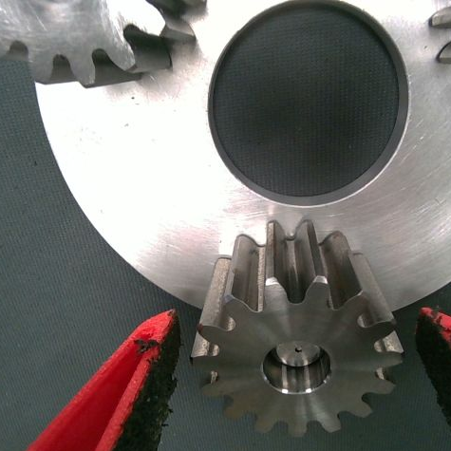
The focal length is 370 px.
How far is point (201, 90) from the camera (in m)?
0.09
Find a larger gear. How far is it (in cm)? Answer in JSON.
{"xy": [91, 43], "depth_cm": 6.1}
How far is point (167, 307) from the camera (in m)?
0.12
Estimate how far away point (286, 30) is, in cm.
8.9
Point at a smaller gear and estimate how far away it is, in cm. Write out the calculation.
Position in the image: (296, 341)
Endpoints: (205, 304), (401, 359)
Size in pixels = sqrt((401 - 205)^2 + (359 - 304)^2) = 204 px
True size ≈ 4.6 cm
Distance = focal length * true size / size in pixels = 370 * 4.6 / 204 = 8.3 cm
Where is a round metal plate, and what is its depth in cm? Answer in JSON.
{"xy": [146, 175], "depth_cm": 9.7}
